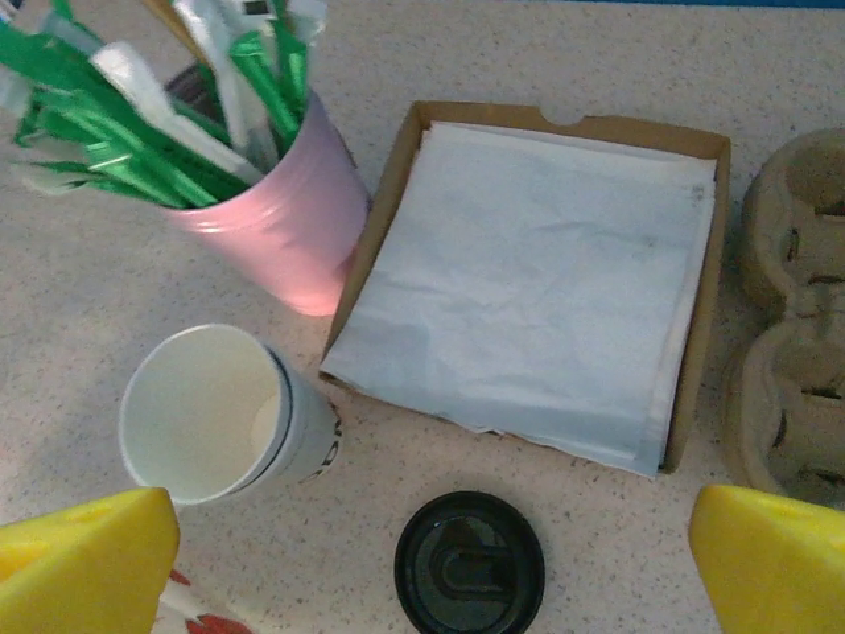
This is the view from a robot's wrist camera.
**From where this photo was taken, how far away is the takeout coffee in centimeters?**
32 cm

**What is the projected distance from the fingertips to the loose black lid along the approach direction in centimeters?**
13 cm

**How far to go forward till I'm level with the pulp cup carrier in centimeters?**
16 cm

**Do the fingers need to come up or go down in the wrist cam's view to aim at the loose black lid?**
down

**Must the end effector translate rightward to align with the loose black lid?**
yes

